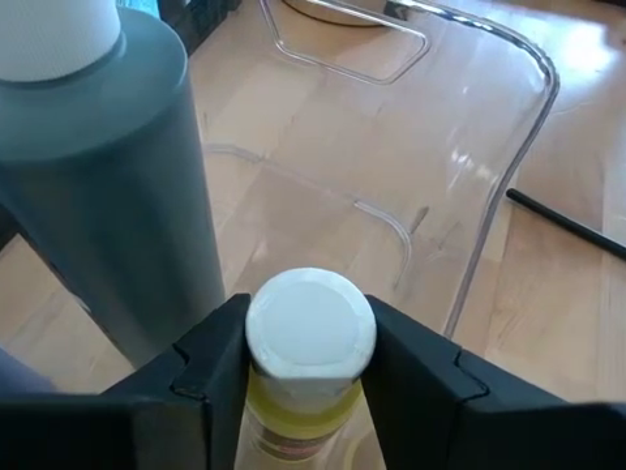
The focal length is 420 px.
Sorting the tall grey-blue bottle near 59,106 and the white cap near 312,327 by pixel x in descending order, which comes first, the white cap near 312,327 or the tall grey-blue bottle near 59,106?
The white cap
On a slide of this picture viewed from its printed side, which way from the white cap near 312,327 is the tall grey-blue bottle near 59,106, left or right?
Left
